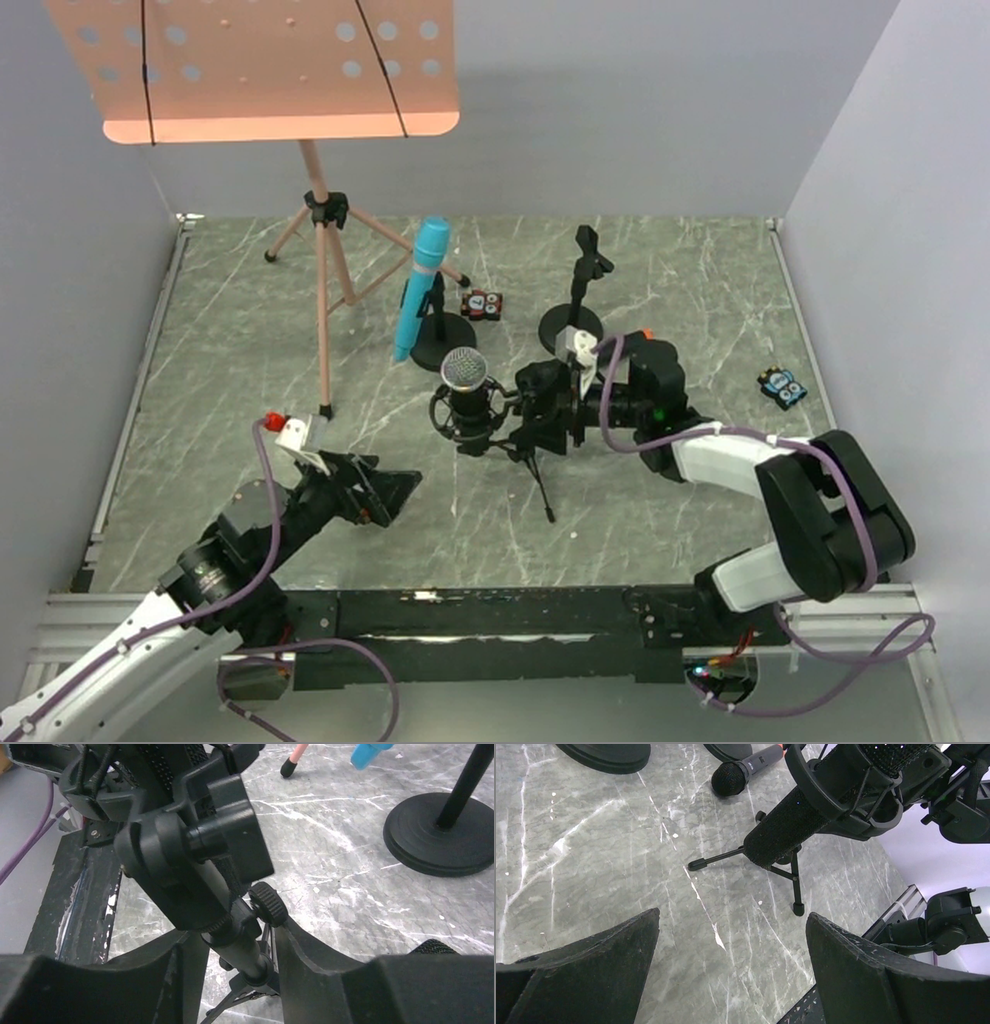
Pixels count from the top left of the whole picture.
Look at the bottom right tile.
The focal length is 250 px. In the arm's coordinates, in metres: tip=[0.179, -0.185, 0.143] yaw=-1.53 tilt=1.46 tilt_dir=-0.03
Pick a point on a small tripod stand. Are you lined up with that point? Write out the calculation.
Small tripod stand: at (795, 880)
Where the gripper would land if lowered vertically: (660, 962)
Error right in the image ≈ 0.151 m
Error up in the image ≈ 0.125 m
Image right, in the arm's axes = (cos(yaw), sin(yaw)) = (cos(-1.53), sin(-1.53)) = (0.041, -0.999)
Image up, in the arm's axes = (-sin(yaw), cos(yaw)) = (0.999, 0.041)
Move = error right × image right + error up × image up = 0.151 × (0.041, -0.999) + 0.125 × (0.999, 0.041) = (0.131, -0.146) m
Goal = tip + move = (0.179, -0.185) + (0.131, -0.146) = (0.310, -0.331) m
Distance to move = √(0.131² + (-0.146)²) = 0.196 m
Lined up (within 0.02 m)? 0.196 ≥ 0.02, so no
